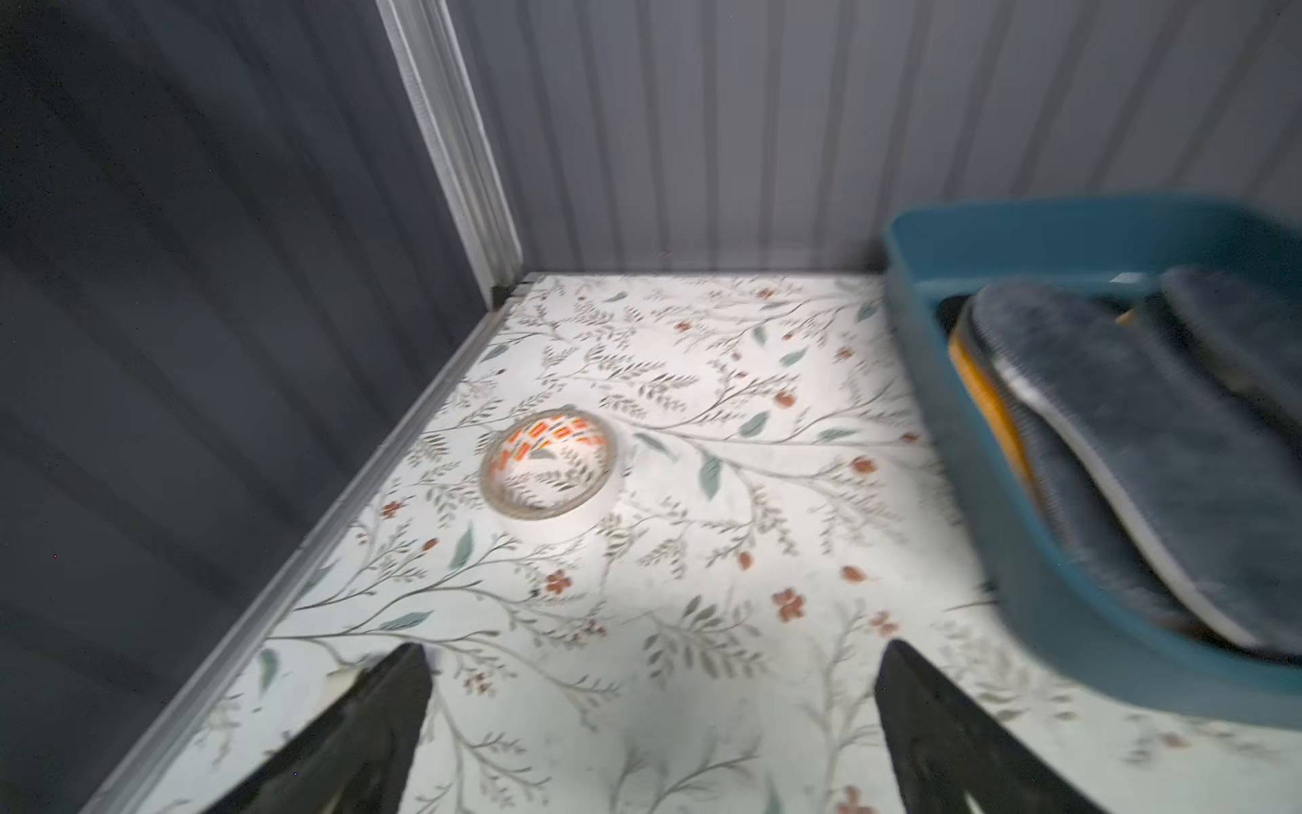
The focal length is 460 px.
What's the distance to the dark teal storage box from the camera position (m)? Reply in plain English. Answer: Roughly 0.374 meters.
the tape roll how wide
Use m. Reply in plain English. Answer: Best guess: 0.087 meters.
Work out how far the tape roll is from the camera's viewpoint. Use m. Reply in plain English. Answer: It's about 0.318 meters away.
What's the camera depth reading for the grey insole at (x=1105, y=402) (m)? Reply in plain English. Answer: It's 0.232 meters away.
